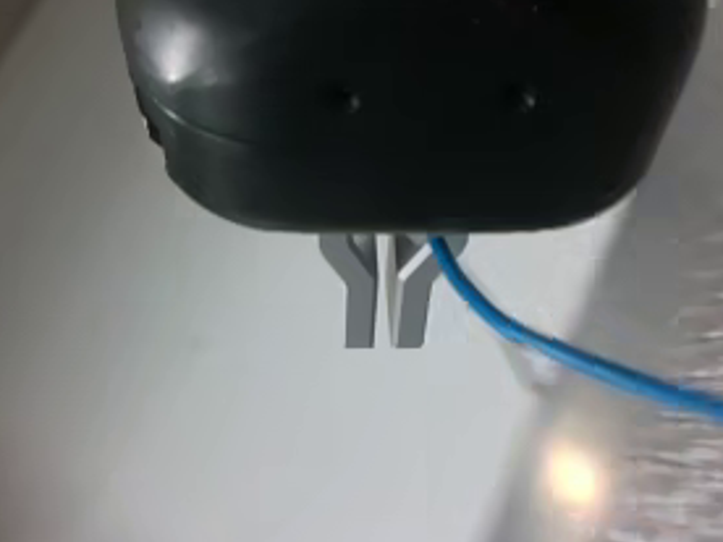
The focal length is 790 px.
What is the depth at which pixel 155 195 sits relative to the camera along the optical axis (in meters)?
1.673

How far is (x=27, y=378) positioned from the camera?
161.2 cm

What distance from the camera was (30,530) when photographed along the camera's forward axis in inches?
55.65

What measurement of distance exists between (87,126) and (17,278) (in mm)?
412

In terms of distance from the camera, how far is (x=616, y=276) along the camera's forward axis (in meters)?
0.389

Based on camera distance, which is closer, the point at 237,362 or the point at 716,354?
the point at 716,354

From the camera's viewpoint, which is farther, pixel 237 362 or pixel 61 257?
pixel 61 257

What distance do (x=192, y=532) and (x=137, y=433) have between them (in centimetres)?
24.0

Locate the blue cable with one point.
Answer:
(624, 375)

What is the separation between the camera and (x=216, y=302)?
1.443 metres

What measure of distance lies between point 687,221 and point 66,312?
4.866 feet

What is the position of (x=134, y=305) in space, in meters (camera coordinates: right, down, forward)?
(-0.447, 0.067, 1.549)

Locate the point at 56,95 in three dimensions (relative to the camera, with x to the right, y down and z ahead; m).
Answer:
(-0.800, -0.460, 2.076)

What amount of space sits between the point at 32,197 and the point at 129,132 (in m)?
0.312

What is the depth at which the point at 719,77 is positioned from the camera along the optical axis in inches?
16.41

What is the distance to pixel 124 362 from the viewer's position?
1.491 m

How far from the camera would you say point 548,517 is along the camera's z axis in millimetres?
350

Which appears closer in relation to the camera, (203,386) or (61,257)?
(203,386)
